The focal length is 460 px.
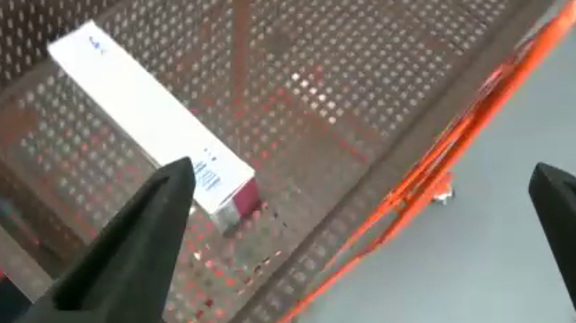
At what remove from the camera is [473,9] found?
45.7 centimetres

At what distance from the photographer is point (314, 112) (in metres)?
0.427

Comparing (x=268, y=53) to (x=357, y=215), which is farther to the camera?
(x=268, y=53)

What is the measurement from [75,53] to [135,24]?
7.1 cm

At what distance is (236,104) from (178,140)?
74mm

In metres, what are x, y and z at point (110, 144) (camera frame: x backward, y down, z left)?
(-0.418, -0.014, 0.155)

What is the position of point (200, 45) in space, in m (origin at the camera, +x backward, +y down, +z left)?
(-0.455, -0.112, 0.083)

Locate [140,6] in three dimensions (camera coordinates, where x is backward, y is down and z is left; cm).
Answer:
(-47.1, -15.2, 14.3)

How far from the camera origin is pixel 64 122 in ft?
1.399

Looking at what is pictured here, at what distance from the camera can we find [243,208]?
0.389 metres

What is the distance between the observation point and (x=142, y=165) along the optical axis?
1.348 ft

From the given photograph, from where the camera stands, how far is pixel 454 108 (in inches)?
14.01

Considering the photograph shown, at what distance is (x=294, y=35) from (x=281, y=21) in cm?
2.1

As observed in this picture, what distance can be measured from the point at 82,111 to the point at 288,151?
18.7 centimetres

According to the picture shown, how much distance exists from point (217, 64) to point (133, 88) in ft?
0.273

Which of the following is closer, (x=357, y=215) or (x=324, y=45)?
(x=357, y=215)

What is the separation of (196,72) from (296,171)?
13.6cm

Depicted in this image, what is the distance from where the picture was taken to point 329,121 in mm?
424

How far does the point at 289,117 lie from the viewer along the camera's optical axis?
42.7 centimetres

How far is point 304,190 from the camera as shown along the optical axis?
1.326 ft

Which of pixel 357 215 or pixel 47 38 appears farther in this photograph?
pixel 47 38
